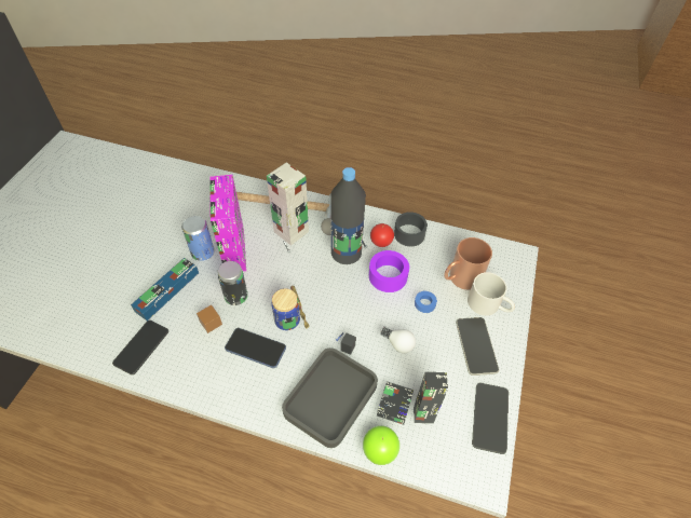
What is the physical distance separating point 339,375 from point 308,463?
0.685m

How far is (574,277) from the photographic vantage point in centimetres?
229.9

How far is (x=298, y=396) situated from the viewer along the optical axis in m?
1.232

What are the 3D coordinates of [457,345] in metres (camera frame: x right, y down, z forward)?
(0.282, 0.219, 1.325)

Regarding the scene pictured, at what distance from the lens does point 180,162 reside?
1716 mm

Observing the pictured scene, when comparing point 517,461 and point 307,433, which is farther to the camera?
point 517,461

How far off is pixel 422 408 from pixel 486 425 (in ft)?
0.574

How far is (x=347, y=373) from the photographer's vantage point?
4.166 ft

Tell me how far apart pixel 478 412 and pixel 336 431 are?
0.331 metres

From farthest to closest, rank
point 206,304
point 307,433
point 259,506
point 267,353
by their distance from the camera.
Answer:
point 259,506 → point 206,304 → point 267,353 → point 307,433

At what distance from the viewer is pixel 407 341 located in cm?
126.9

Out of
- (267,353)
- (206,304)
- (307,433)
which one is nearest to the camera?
(307,433)

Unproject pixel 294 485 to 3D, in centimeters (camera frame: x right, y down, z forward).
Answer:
(-17.1, 75.6, 175.3)

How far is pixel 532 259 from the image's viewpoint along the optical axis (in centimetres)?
149.9

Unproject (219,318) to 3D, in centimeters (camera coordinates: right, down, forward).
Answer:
(-31.7, 15.1, 132.4)

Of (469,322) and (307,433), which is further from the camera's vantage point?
(469,322)

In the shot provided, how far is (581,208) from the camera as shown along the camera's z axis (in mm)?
2553

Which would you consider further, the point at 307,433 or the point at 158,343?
the point at 158,343

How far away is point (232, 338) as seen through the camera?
131.7 centimetres

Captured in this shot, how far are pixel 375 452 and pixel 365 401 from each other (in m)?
0.132

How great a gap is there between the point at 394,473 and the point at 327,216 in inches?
29.04

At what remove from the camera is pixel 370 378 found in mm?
1260

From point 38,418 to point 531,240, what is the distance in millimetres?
2137
